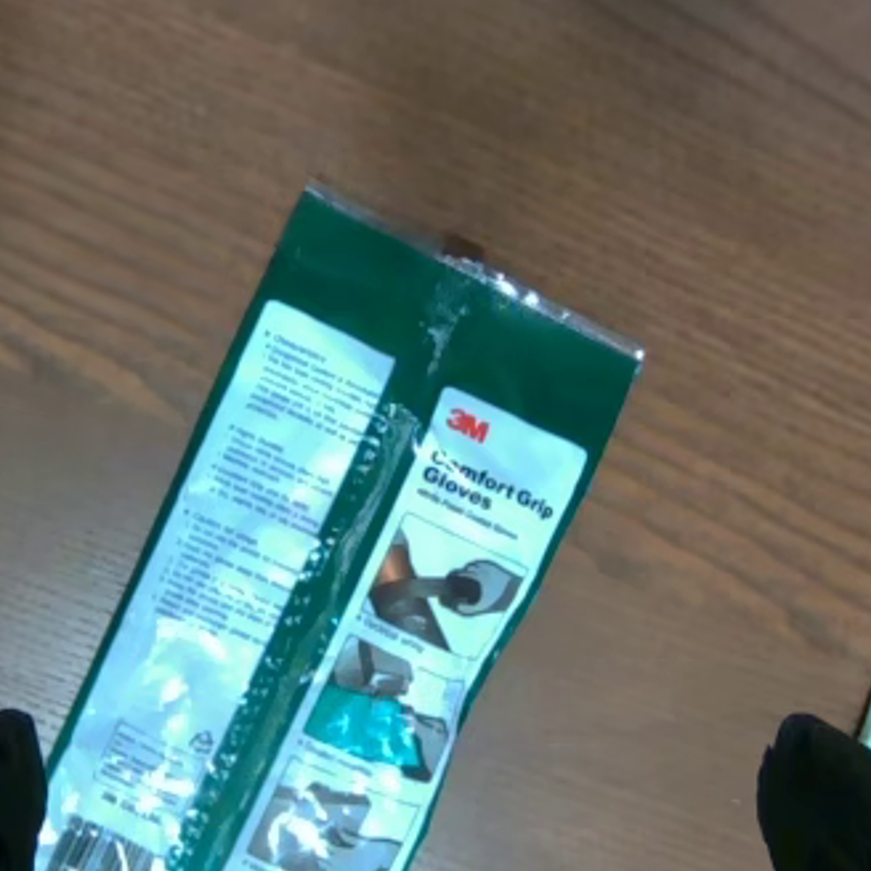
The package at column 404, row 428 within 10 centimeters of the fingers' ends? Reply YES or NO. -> NO.
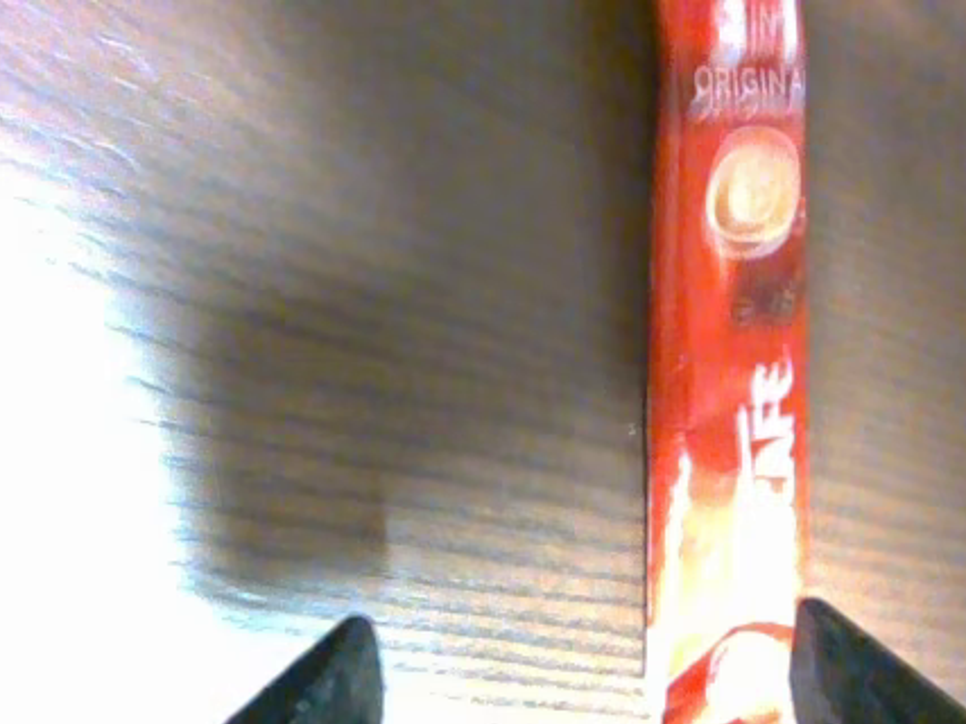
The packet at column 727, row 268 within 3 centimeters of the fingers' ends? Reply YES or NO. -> NO.
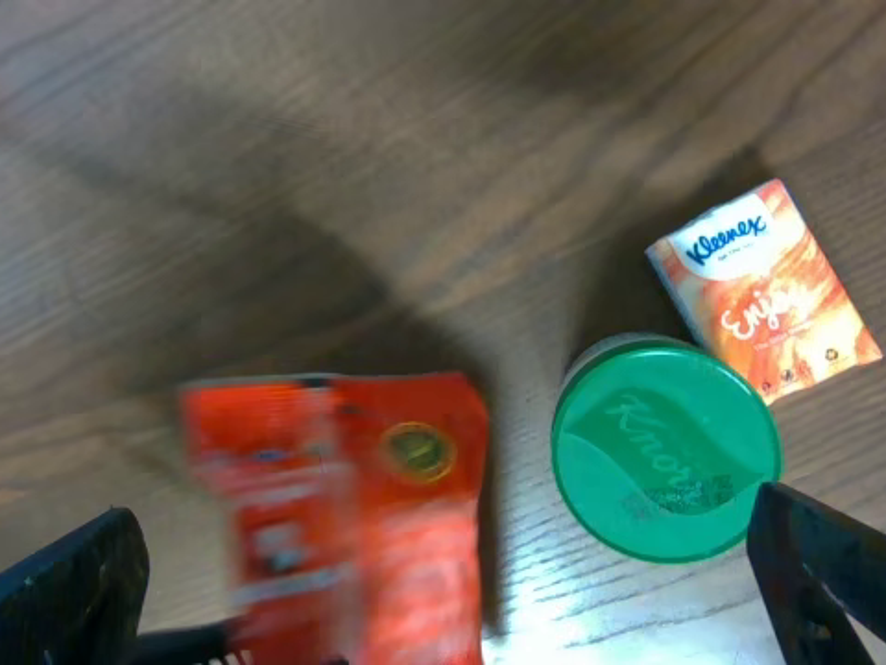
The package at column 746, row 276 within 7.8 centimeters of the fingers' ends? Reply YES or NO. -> NO.
